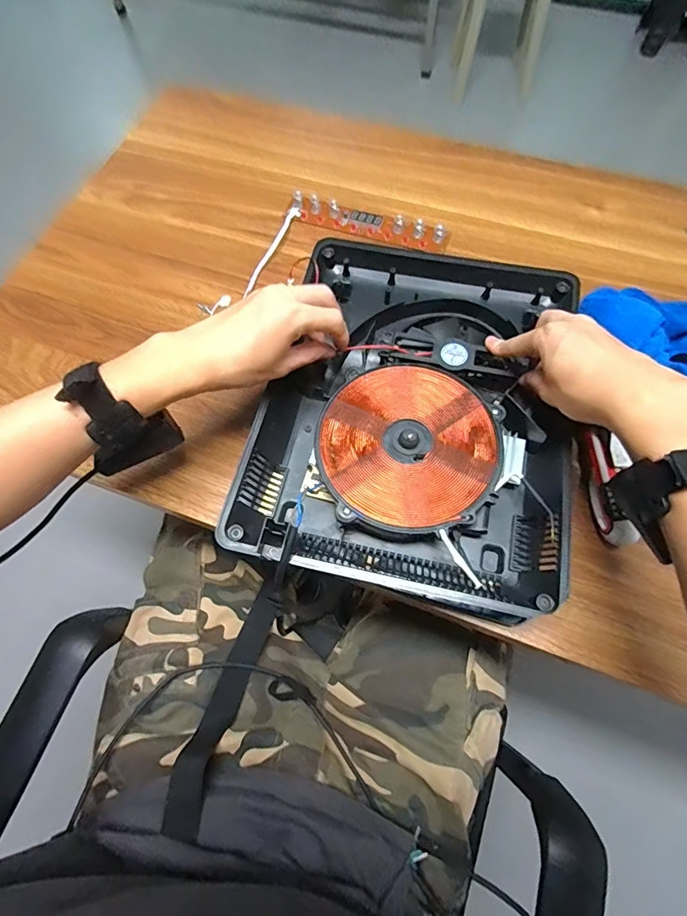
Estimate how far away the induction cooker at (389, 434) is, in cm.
43.1
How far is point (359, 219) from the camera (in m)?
0.556
